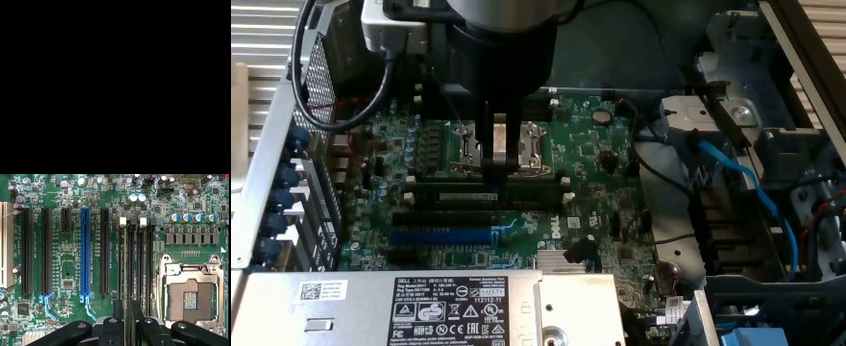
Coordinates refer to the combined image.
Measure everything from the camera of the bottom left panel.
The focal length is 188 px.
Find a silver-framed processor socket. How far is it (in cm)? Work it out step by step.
Pixel: (192, 298)
Endpoints: (157, 294), (224, 294)
Size in the image = 224 - 157 = 67 px
Actual size: about 7.7 cm
Depth = focal length * actual size / size in the image = 188 * 7.7 / 67 = 21.6 cm
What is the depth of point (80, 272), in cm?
19.9
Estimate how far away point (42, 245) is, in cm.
19.6
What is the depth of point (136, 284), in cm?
20.5
